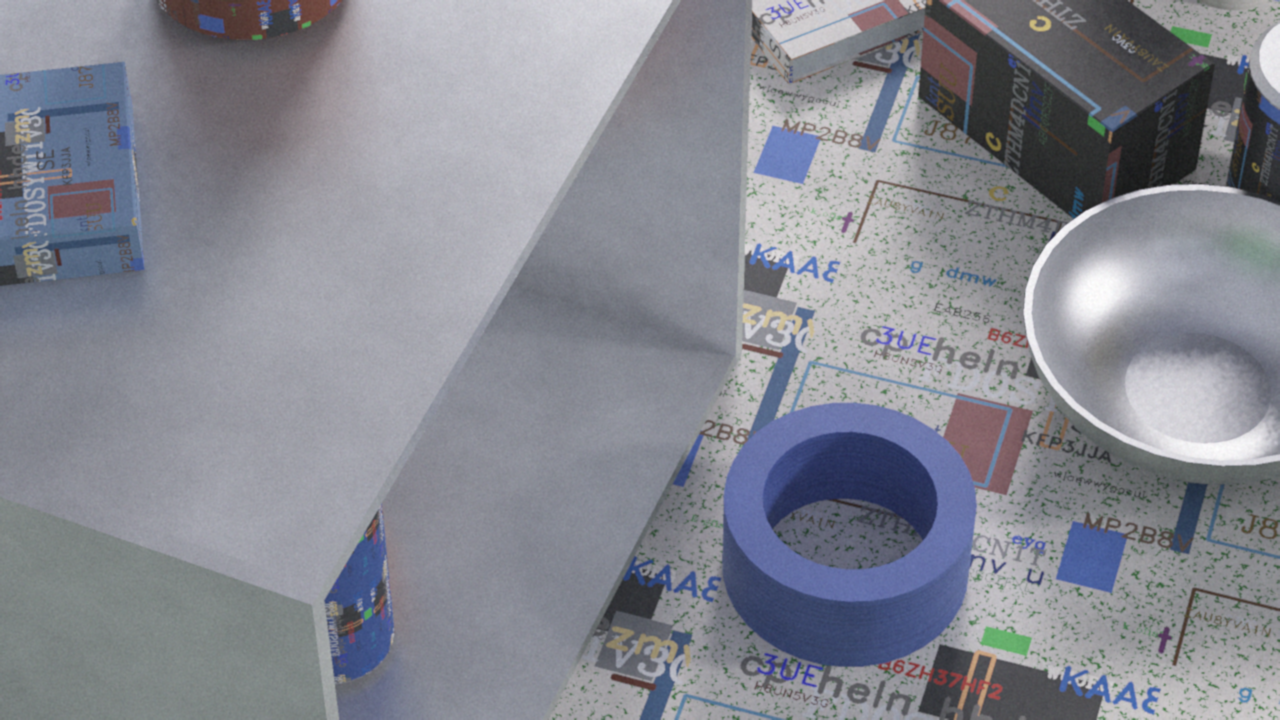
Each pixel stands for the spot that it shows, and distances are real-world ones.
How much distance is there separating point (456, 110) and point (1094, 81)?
0.439 meters

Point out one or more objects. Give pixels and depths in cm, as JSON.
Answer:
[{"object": "bowl", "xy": [1167, 330], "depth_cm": 158.2}]

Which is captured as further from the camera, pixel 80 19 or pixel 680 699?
pixel 680 699

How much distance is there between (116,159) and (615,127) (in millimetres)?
332

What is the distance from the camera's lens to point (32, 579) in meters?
1.171

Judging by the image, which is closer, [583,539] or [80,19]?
[80,19]

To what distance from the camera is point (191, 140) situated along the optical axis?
1.248 m

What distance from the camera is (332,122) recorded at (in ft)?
4.113

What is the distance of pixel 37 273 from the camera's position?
119.8 cm

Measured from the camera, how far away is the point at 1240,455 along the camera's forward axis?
1532 mm

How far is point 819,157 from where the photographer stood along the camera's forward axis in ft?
5.451

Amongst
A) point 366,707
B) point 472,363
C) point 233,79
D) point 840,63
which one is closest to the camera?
point 233,79

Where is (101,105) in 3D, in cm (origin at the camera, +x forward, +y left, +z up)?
(122.4, 19.5, 9.2)

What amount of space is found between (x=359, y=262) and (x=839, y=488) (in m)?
0.374

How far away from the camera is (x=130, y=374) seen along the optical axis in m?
1.174

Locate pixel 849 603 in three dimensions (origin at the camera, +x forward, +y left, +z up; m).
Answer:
(1.427, -0.089, -0.103)

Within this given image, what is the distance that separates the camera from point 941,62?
1.654 metres

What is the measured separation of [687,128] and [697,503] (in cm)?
17.4
